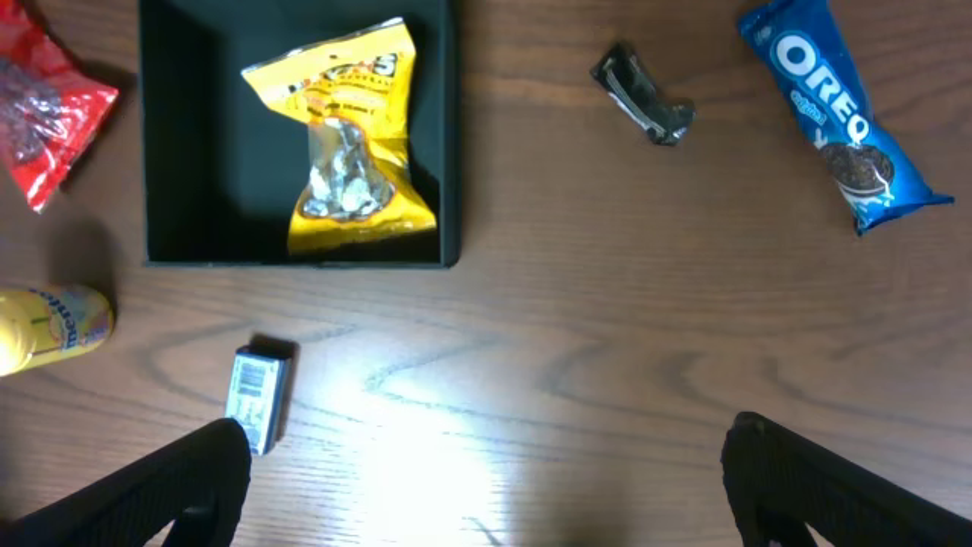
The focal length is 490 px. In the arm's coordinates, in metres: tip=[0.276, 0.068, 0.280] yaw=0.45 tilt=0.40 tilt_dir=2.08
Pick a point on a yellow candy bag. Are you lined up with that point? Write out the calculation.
Yellow candy bag: at (336, 84)
Where the gripper would land: (493, 306)
Gap right in the image ≈ -0.105 m
Gap up in the image ≈ 0.154 m
Image right, in the arm's axes = (cos(yaw), sin(yaw)) = (cos(0.45), sin(0.45)) = (0.900, 0.435)
Image up, in the arm's axes = (-sin(yaw), cos(yaw)) = (-0.435, 0.900)
Move = gap right * image right + gap up * image up = -0.105 * (0.900, 0.435) + 0.154 * (-0.435, 0.900) = (-0.161, 0.093) m
Target = tip + move = (0.276, 0.068) + (-0.161, 0.093) = (0.115, 0.161) m
Length of the move = sqrt((-0.161)^2 + 0.093^2) = 0.186 m
Lined up (within 0.02 m)? 0.186 >= 0.02, so no
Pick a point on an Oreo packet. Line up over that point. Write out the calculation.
Oreo packet: at (787, 29)
Where the gripper would land: (493, 306)
Gap right in the image ≈ 0.201 m
Gap up in the image ≈ 0.196 m
Image right, in the arm's axes = (cos(yaw), sin(yaw)) = (cos(0.45), sin(0.45)) = (0.900, 0.435)
Image up, in the arm's axes = (-sin(yaw), cos(yaw)) = (-0.435, 0.900)
Move = gap right * image right + gap up * image up = 0.201 * (0.900, 0.435) + 0.196 * (-0.435, 0.900) = (0.096, 0.264) m
Target = tip + move = (0.276, 0.068) + (0.096, 0.264) = (0.372, 0.332) m
Length of the move = sqrt(0.096^2 + 0.264^2) = 0.281 m
Lined up already (within 0.02 m)? 0.281 >= 0.02, so no
